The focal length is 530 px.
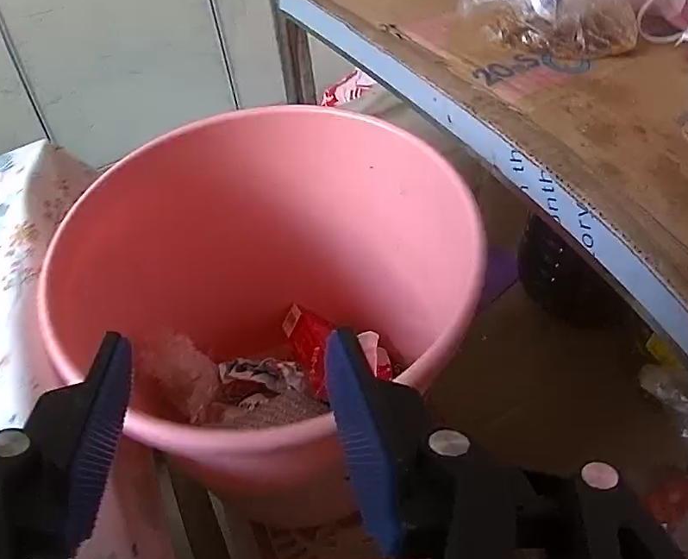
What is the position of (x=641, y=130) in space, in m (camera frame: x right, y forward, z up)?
(0.159, 0.239, 0.069)

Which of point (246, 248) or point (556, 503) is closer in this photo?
point (556, 503)

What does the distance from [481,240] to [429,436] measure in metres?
0.167

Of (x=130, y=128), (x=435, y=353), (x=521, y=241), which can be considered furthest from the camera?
(x=130, y=128)

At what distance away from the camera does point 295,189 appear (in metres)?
0.354

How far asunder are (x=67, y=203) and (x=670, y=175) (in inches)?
13.99

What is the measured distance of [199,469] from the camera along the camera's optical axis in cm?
22.9

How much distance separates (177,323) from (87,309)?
9.5cm

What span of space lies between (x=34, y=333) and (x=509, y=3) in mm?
314

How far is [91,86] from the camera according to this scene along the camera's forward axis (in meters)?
0.898

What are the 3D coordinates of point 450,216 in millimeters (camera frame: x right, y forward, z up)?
(57, 276, 31)

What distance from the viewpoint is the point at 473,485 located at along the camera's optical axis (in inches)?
3.02

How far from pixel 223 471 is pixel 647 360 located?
1.756ft

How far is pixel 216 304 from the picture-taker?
1.262ft

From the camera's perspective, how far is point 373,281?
0.390 metres

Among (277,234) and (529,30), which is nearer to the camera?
(529,30)

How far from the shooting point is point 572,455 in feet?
1.656

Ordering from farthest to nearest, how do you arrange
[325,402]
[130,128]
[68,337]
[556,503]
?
[130,128] > [325,402] > [68,337] > [556,503]

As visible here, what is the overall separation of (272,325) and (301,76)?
30.7 centimetres

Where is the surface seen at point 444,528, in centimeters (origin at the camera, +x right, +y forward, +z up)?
(1.6, 7.2, -3.7)

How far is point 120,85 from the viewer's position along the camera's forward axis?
92.6 centimetres

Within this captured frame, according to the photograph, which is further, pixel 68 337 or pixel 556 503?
pixel 68 337

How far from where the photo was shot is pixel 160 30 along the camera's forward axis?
88.9 centimetres
